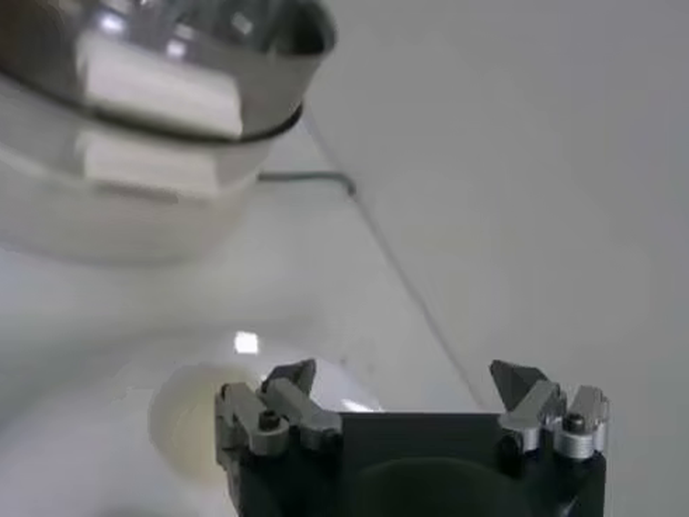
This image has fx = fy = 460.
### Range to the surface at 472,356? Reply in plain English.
Depth: 50.6 centimetres.

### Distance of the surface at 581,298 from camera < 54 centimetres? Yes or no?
yes

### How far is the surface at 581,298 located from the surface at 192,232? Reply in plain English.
Straight line: 36.6 centimetres.

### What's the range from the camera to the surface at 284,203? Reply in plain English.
About 50.2 centimetres.

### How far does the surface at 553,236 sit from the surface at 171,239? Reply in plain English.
I'd say 35.7 centimetres.

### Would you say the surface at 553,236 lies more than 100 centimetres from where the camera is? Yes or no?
no

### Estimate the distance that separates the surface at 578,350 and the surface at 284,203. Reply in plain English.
~33.4 centimetres

